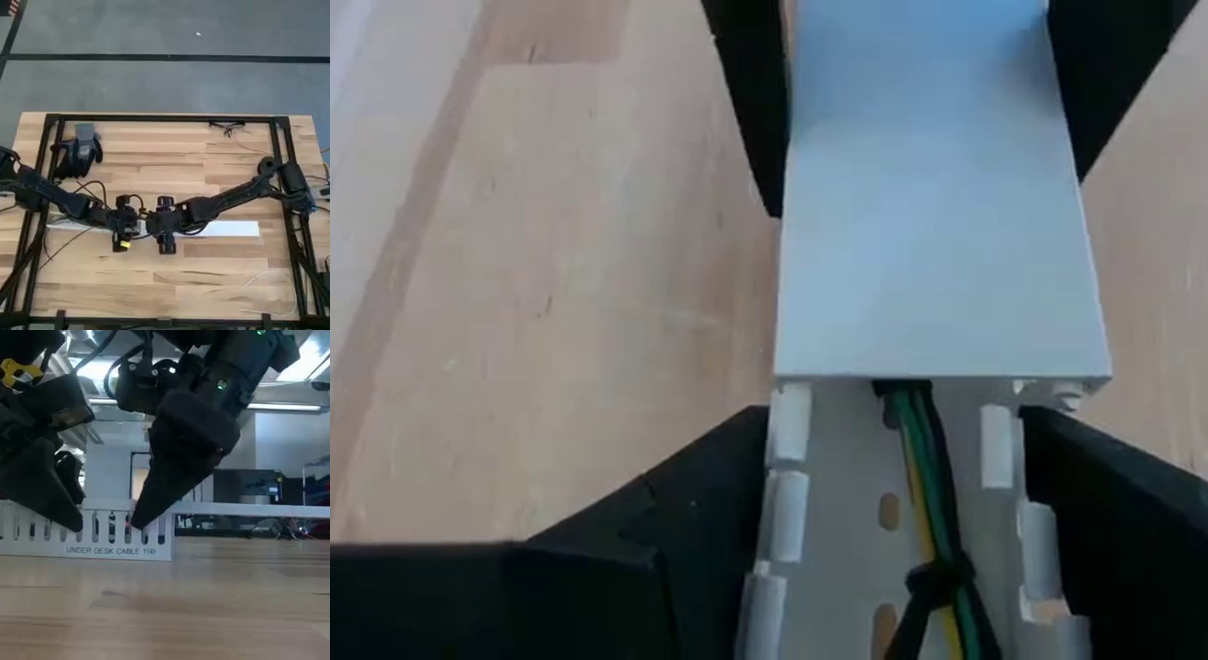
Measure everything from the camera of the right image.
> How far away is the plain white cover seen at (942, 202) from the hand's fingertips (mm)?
45 mm.
